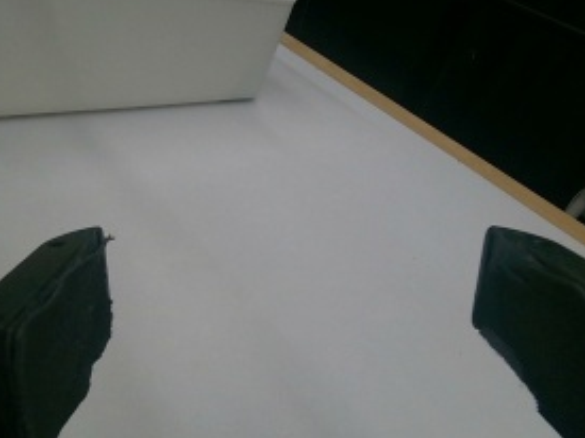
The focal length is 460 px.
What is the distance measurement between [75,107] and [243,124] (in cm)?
13.4

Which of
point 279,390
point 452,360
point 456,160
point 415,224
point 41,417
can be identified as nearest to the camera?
point 41,417

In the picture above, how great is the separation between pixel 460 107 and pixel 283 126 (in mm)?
1321

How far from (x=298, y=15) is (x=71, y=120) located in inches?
56.83

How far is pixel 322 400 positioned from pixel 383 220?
6.51 inches

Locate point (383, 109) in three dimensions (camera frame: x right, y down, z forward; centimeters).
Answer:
(10.7, -13.0, 56.0)

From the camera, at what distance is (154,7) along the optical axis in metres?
0.295

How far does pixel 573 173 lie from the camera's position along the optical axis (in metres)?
1.559

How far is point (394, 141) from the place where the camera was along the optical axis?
1.514 feet

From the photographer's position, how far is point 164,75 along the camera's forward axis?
340mm

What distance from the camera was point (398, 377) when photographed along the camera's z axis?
0.765 ft

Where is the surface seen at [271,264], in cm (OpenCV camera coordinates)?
(-1.3, 2.6, 26.4)

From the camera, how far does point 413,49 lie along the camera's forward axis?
59.73 inches

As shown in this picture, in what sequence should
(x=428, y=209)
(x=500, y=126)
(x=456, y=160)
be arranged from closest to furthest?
1. (x=428, y=209)
2. (x=456, y=160)
3. (x=500, y=126)

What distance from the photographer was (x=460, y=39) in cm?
146.1

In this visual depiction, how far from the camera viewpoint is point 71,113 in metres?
0.314

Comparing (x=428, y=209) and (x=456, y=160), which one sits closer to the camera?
(x=428, y=209)

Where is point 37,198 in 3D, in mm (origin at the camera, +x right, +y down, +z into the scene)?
(-140, -11, 241)

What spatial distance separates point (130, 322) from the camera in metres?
0.203

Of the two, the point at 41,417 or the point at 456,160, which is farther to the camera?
the point at 456,160

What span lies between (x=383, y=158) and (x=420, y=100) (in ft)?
4.146

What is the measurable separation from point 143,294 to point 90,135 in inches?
5.61
